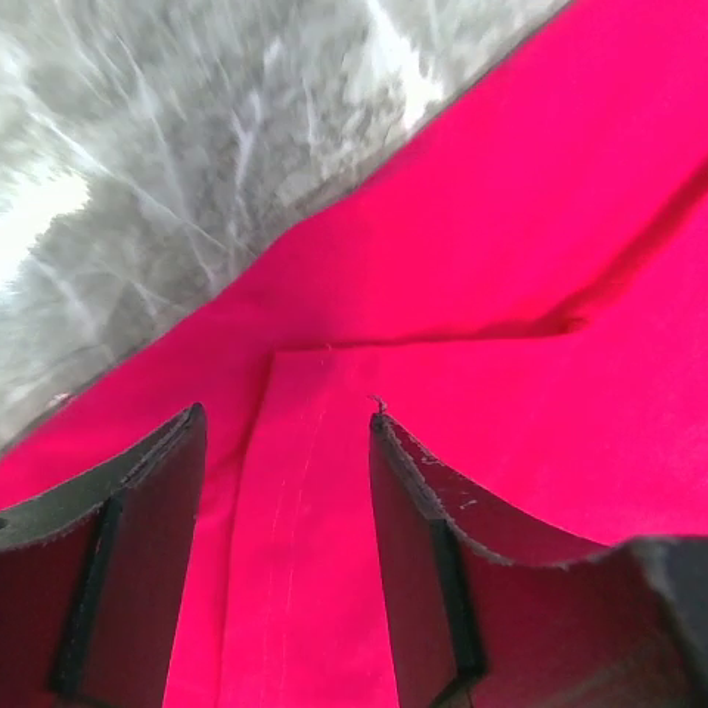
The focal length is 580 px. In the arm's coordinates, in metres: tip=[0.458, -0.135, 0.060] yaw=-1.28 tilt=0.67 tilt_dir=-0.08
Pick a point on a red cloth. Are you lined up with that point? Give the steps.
Red cloth: at (552, 283)
Going straight down, the gripper lands at: (257, 380)
Offset right in the image ~ 0.108 m
Offset up in the image ~ 0.028 m
Image right, in the arm's axes = (cos(yaw), sin(yaw)) = (cos(-1.28), sin(-1.28)) = (0.287, -0.958)
Image up, in the arm's axes = (-sin(yaw), cos(yaw)) = (0.958, 0.287)
Move = offset right * image right + offset up * image up = 0.108 * (0.287, -0.958) + 0.028 * (0.958, 0.287) = (0.058, -0.095) m
Target = tip + move = (0.458, -0.135) + (0.058, -0.095) = (0.516, -0.230) m
Length of the move = sqrt(0.058**2 + (-0.095)**2) = 0.111 m
Lined up (within 0.02 m)? 0.111 >= 0.02, so no
